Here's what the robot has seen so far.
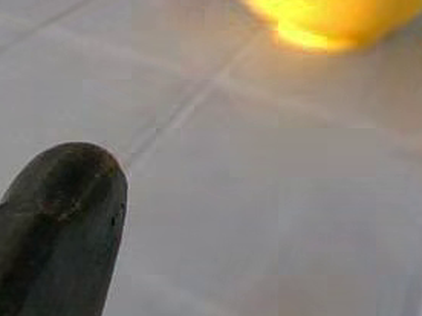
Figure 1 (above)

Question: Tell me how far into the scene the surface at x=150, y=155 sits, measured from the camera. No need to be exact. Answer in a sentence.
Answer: The surface at x=150, y=155 has a depth from the camera of 0.23 metres.

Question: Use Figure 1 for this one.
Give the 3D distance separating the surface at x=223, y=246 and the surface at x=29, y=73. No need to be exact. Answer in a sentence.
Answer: The vector from the surface at x=223, y=246 to the surface at x=29, y=73 has a length of 0.15 metres.

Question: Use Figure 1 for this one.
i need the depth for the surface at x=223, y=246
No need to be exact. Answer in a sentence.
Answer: The camera is separated from the surface at x=223, y=246 by 0.19 metres.

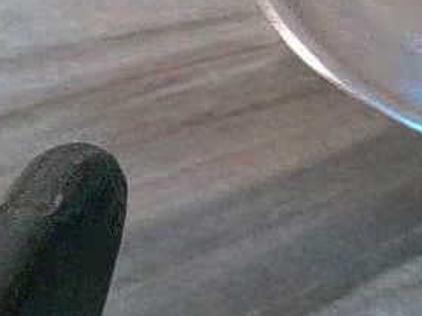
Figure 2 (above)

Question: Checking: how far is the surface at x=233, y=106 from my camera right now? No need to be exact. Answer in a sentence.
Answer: Along the camera's viewing axis, the surface at x=233, y=106 is 0.25 metres out.

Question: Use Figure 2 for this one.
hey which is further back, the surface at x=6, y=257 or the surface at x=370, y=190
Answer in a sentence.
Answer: Comparing the surface at x=370, y=190 and the surface at x=6, y=257, the more distant object is the surface at x=370, y=190.

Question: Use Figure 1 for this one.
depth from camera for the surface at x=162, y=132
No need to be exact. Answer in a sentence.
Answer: The camera is separated from the surface at x=162, y=132 by 0.25 metres.

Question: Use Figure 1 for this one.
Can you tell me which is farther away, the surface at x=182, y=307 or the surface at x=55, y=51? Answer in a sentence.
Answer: For the surface at x=182, y=307 versus the surface at x=55, y=51, the deeper object is the surface at x=55, y=51.

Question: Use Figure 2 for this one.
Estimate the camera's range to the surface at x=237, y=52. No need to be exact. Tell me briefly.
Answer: The depth of the surface at x=237, y=52 is 0.28 metres.

